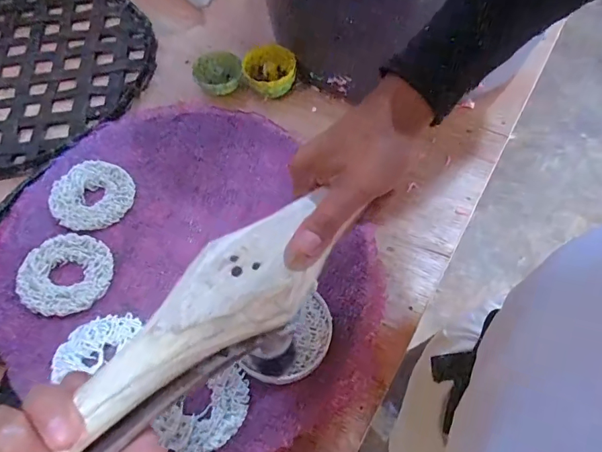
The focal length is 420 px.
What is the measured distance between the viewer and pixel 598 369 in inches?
8.74

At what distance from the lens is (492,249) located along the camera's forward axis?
1.388m

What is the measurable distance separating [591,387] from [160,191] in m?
0.385

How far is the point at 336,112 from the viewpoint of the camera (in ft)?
1.621

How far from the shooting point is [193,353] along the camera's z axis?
0.217m

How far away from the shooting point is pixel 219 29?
58.5 centimetres

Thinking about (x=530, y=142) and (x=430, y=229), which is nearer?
(x=430, y=229)

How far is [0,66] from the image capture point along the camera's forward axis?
21.48 inches

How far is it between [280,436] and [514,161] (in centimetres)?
157.4

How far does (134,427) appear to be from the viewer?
217mm

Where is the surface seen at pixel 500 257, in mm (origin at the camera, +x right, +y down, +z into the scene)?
(648, 102, 1373)

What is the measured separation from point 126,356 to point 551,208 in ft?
5.183

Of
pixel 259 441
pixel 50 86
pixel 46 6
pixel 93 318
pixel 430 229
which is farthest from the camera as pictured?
pixel 46 6

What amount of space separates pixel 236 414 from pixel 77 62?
480 mm

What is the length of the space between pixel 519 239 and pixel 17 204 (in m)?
1.394

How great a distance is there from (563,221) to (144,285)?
1.438m

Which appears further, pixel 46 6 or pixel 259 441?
pixel 46 6

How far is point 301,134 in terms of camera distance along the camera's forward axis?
1.551 ft

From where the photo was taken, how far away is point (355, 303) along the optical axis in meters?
0.361

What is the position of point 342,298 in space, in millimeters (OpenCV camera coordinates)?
(36, 63, 366)

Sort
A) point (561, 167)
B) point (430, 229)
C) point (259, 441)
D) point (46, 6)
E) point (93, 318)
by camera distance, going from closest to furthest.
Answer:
point (259, 441)
point (93, 318)
point (430, 229)
point (46, 6)
point (561, 167)

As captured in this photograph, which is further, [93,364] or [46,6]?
[46,6]

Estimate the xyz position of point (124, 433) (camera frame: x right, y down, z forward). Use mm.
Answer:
(-90, 106, 215)
